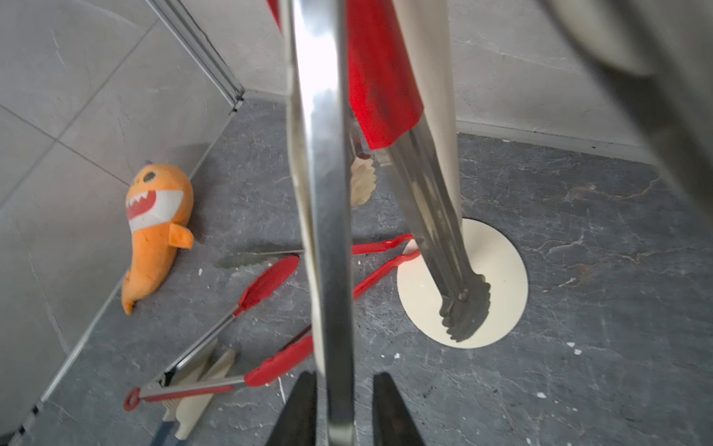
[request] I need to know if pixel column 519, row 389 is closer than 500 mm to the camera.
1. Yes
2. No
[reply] 1
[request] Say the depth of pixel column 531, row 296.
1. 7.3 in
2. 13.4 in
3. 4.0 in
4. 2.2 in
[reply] 2
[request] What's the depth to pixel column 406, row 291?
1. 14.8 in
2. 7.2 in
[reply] 1
